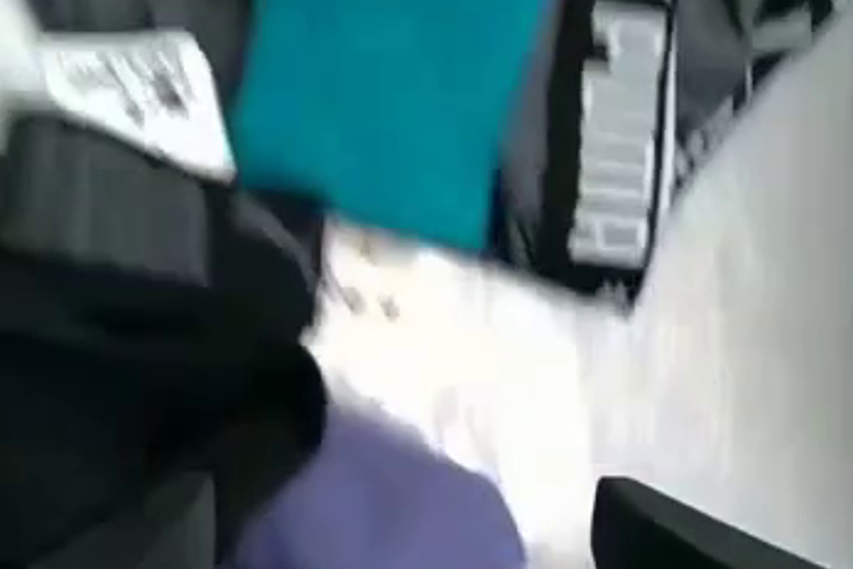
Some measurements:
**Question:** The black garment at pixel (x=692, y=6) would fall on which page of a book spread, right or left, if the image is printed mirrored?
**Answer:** left

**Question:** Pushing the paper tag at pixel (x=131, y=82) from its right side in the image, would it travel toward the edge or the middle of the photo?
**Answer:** the edge

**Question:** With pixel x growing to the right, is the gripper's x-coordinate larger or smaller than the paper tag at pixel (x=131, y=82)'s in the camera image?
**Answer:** larger

